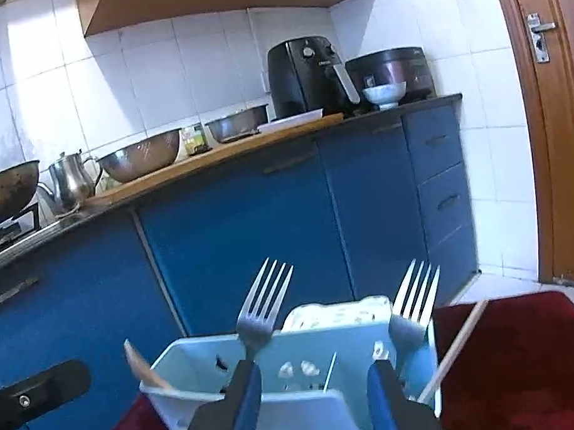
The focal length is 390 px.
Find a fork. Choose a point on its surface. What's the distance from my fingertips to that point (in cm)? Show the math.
Where the fingertips would meet: at (314, 379), depth: about 12.9 cm
Fork: at (413, 303), depth: about 23.3 cm
Forward = object depth - fingertip depth = 23.3 - 12.9 = 10.4 cm
Right of the fingertips: about 6.2 cm
Down from the fingertips: about -1.8 cm
Distance = sqrt(forward^2 + right^2 + down^2) = sqrt(10.4^2 + 6.2^2 + (-1.8)^2) = 12.2 cm
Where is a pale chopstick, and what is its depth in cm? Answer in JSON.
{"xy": [465, 331], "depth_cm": 20.0}
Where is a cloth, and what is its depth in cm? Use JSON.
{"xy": [535, 391], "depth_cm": 30.6}
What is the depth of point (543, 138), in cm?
114.9
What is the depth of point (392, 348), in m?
0.241
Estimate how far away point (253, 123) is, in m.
1.072
